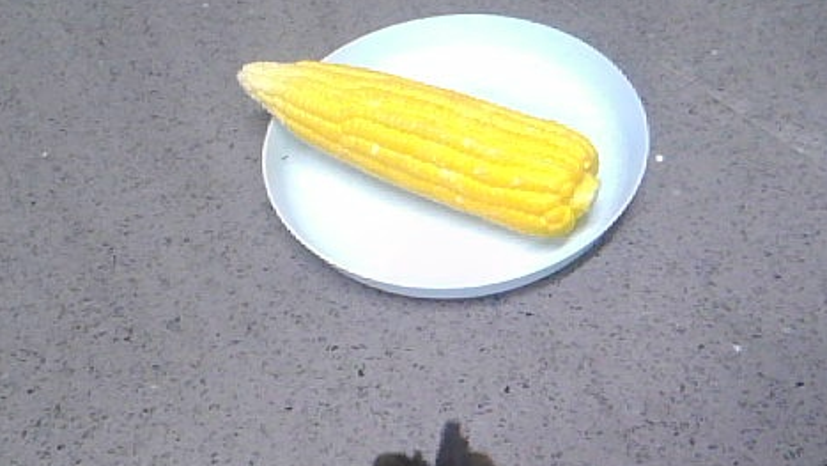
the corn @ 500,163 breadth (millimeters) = 46
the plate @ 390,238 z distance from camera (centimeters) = 40.0
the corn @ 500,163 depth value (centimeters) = 36.9
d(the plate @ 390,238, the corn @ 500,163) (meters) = 0.064
